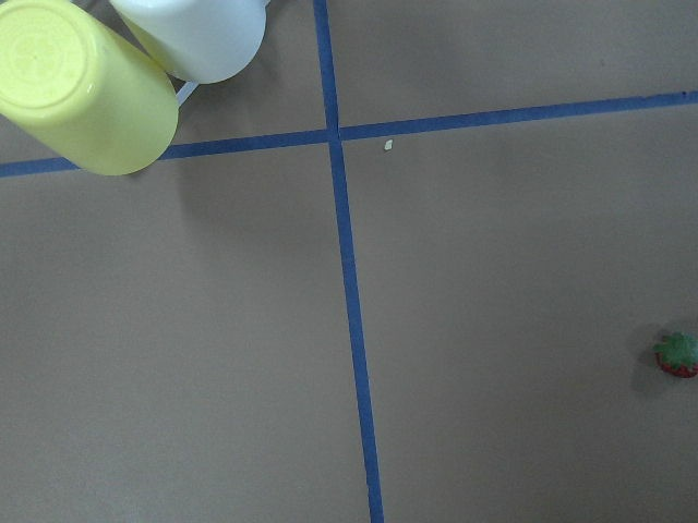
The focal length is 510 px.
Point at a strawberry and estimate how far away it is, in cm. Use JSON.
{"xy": [677, 351], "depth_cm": 35.8}
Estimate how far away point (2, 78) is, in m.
0.208
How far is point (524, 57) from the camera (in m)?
0.374
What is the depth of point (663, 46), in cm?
37.6
